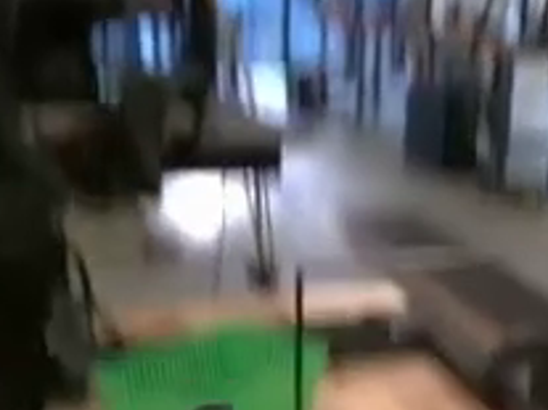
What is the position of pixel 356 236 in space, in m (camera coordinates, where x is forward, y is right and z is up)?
(3.524, 0.344, -0.135)

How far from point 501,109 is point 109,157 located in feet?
13.652

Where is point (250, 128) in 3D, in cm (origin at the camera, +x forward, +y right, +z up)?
(117.1, -2.8, 10.0)

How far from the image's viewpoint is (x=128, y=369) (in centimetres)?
66.0

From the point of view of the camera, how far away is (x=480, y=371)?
2.303 feet

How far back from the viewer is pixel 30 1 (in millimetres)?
462

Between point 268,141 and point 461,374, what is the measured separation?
50.7 cm

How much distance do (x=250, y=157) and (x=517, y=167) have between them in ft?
11.509

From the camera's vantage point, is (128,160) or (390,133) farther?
(390,133)

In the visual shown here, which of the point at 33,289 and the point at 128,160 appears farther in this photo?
the point at 33,289

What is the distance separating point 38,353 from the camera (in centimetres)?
69.4

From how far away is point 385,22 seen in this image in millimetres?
4679

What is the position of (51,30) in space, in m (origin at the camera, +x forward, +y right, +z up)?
(0.479, -0.116, 0.091)

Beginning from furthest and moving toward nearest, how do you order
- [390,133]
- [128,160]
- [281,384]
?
1. [390,133]
2. [281,384]
3. [128,160]

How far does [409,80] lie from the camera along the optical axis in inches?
184.87

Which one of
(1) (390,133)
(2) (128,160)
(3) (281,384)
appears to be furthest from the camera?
(1) (390,133)

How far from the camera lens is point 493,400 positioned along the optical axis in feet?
2.270

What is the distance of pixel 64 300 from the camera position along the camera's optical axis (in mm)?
728

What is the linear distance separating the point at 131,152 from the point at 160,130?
29 millimetres

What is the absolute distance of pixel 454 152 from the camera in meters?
4.600

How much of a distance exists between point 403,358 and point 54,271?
327 mm

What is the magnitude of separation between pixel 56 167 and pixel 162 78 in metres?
0.080
